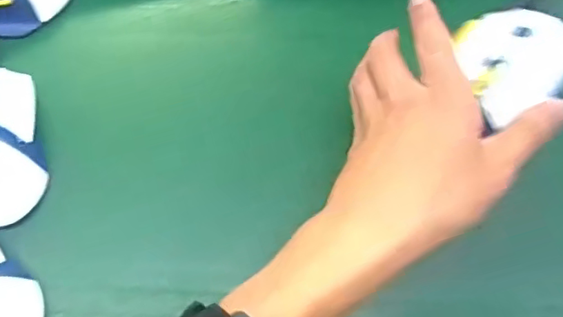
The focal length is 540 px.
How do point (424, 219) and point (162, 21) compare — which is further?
point (162, 21)

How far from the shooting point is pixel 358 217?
29.7 centimetres

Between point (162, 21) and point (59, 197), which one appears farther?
point (162, 21)

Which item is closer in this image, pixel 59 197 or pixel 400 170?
pixel 400 170

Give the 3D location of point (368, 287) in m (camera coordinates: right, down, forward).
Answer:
(0.038, 0.061, 0.271)

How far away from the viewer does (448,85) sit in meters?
0.327

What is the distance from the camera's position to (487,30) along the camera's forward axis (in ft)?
1.254

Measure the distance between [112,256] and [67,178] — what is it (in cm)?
7.0

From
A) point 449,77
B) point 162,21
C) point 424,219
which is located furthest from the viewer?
point 162,21

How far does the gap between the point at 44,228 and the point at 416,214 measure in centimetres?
24.6

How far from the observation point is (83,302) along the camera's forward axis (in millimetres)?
350

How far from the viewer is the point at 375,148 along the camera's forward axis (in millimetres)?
320

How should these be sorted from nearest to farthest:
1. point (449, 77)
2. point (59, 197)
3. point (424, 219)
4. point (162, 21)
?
1. point (424, 219)
2. point (449, 77)
3. point (59, 197)
4. point (162, 21)

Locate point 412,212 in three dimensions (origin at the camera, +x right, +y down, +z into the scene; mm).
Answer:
(62, 27, 291)

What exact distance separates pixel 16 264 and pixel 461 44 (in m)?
0.333

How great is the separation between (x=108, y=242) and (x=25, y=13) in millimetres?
206

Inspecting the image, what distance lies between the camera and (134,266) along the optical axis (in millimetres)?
370

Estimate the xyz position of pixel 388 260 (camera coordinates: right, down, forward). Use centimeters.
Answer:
(4.9, 4.9, 27.8)

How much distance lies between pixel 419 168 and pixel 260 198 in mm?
130

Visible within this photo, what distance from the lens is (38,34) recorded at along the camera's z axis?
44.0cm

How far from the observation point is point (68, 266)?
0.359 metres

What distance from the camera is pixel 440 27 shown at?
35.4 centimetres

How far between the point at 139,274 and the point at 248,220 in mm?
87
